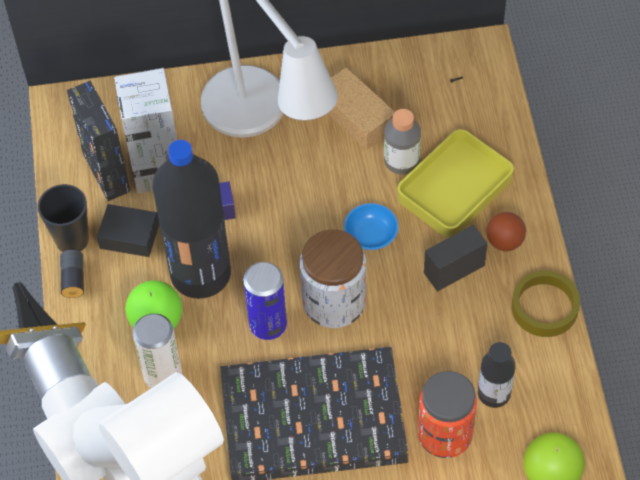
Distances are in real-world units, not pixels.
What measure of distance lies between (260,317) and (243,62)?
49.3cm

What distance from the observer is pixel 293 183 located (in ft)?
8.17

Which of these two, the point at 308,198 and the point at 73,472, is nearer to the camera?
the point at 73,472

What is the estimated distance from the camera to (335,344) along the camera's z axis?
2349 millimetres

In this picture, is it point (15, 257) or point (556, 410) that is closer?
point (556, 410)

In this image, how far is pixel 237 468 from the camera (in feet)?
7.30

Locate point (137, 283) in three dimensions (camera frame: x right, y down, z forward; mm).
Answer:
(-260, 62, 2407)

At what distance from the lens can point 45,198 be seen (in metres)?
2.38

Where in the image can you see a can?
(156,348)

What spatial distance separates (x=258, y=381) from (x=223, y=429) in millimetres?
80

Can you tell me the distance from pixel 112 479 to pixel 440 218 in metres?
0.67

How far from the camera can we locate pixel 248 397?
2.28 meters

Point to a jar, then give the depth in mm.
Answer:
[447, 414], 2153 mm

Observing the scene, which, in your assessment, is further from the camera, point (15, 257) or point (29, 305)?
point (15, 257)

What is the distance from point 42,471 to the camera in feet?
10.24

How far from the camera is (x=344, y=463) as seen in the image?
2.23m

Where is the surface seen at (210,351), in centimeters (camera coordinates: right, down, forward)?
(-15.2, 15.5, 234.8)

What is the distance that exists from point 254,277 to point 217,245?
0.08 metres

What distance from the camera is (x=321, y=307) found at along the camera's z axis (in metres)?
2.31
